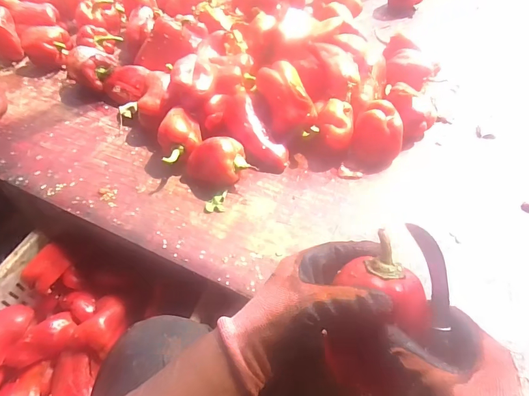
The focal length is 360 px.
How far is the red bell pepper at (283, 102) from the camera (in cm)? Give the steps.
Edge pixels: (273, 62), (301, 132)
Real size: about 13.2 cm
Size in the image = sqrt((301 - 273)^2 + (132 - 62)^2) = 75 px
Distance from the camera = focal length * real size / size in the image = 360 * 13.2 / 75 = 63.4 cm
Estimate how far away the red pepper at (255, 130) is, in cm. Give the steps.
Edge pixels: (228, 97), (281, 172)
Real size: about 16.5 cm
Size in the image = sqrt((281 - 228)^2 + (172 - 97)^2) = 92 px
Distance from the camera = focal length * real size / size in the image = 360 * 16.5 / 92 = 64.6 cm
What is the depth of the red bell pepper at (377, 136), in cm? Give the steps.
Edge pixels: (378, 99), (378, 165)
Real size: about 11.3 cm
Size in the image = 165 - 99 = 66 px
Distance from the camera = focal length * real size / size in the image = 360 * 11.3 / 66 = 61.6 cm
